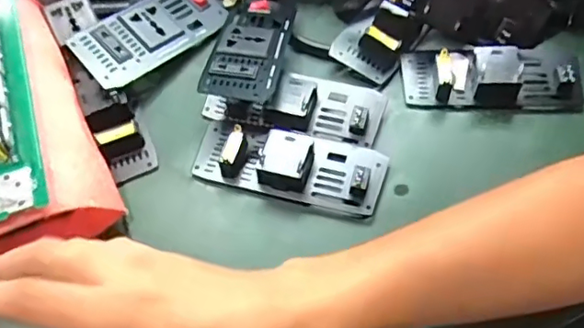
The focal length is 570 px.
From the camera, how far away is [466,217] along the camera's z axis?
326 mm

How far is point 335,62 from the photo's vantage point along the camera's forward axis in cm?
48.3

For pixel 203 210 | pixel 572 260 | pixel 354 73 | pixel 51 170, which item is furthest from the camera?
pixel 354 73

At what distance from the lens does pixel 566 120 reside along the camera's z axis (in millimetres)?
454

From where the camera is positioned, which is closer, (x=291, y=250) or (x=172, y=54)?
(x=291, y=250)

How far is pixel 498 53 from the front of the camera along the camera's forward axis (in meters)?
0.450

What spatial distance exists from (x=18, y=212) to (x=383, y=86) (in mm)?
289

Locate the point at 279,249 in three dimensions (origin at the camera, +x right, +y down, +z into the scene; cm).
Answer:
(-0.9, 6.1, 41.2)

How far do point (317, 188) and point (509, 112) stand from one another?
170 millimetres

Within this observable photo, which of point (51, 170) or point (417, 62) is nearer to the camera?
point (51, 170)

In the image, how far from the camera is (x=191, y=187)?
43.1cm

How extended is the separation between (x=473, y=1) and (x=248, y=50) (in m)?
0.186

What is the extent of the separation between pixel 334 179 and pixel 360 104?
2.88 inches

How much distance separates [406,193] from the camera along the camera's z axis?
1.374ft

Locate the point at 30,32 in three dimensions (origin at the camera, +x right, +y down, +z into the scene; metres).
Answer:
(-0.206, -0.104, 0.455)

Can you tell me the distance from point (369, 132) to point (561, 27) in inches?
8.16

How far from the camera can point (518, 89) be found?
45.5 cm

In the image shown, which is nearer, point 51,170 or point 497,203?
point 497,203

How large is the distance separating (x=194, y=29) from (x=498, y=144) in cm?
27.1

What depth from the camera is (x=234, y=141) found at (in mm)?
425

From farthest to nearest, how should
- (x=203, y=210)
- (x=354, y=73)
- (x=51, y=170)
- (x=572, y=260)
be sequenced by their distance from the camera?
(x=354, y=73) > (x=203, y=210) > (x=51, y=170) > (x=572, y=260)

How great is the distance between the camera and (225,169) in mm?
427

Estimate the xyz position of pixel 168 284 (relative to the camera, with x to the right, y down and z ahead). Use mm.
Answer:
(-57, 56, 267)
